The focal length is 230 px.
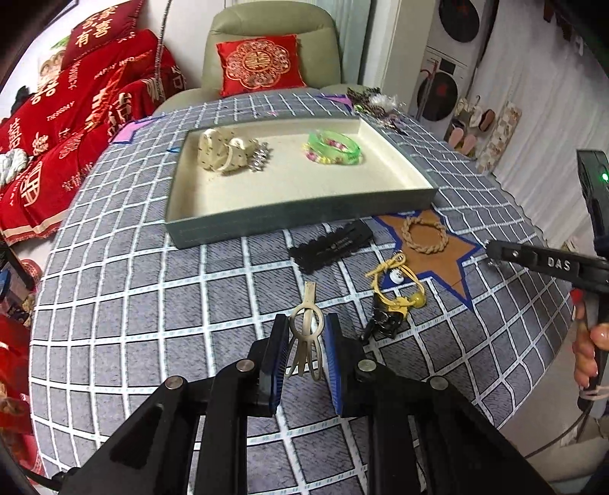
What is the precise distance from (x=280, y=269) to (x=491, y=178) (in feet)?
8.032

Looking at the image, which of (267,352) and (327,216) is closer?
(267,352)

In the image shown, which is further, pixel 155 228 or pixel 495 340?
pixel 155 228

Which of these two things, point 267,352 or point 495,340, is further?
point 495,340

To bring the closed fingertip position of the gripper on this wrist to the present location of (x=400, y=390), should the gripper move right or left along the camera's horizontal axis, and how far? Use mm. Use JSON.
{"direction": "right", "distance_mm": 29}

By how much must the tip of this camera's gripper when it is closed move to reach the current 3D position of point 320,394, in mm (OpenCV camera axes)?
(9, 56, 9)

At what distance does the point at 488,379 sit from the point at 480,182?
378 millimetres

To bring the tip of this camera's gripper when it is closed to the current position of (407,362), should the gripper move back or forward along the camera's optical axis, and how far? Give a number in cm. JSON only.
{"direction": "forward", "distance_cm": 2.5}

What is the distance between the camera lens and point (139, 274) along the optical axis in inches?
7.00

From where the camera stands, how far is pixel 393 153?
11.86 inches

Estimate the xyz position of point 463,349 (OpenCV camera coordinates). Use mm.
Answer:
(138, 78, 162)

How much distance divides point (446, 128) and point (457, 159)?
76.89 inches

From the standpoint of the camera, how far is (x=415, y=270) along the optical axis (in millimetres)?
208

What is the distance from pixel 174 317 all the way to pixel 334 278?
0.136 meters

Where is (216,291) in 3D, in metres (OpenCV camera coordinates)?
(-0.073, 0.025, 0.178)

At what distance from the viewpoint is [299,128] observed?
1.110ft

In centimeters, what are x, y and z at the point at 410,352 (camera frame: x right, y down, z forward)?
(8.1, 7.1, 16.1)

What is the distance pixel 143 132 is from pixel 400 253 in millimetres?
550

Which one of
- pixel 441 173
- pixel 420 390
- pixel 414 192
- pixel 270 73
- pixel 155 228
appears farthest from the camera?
pixel 270 73

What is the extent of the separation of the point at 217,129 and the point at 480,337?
38.3 cm

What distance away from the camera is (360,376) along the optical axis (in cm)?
7.0

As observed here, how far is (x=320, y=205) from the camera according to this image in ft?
0.680

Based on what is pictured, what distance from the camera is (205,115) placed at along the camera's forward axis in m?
0.407

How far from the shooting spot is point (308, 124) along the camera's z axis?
0.338m

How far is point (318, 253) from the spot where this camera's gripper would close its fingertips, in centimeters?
8.2

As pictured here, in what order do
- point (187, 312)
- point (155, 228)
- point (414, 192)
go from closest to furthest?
point (187, 312) < point (155, 228) < point (414, 192)

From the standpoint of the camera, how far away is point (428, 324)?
0.577ft
